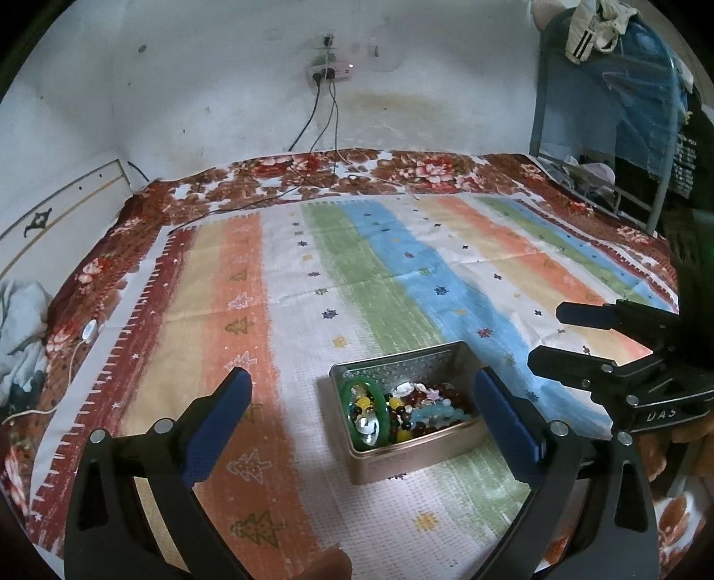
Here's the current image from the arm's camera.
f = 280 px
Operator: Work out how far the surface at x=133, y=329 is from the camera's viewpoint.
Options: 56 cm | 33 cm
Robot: 33 cm
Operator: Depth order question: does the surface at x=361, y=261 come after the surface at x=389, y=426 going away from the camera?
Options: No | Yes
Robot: Yes
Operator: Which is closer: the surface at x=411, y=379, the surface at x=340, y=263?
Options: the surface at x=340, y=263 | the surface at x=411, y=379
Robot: the surface at x=411, y=379
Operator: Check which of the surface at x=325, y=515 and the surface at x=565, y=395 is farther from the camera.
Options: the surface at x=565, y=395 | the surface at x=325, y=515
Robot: the surface at x=565, y=395
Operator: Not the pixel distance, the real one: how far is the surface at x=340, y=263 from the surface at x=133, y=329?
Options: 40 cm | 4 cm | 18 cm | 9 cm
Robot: 40 cm
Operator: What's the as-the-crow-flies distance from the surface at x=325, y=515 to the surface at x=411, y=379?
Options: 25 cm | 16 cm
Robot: 16 cm
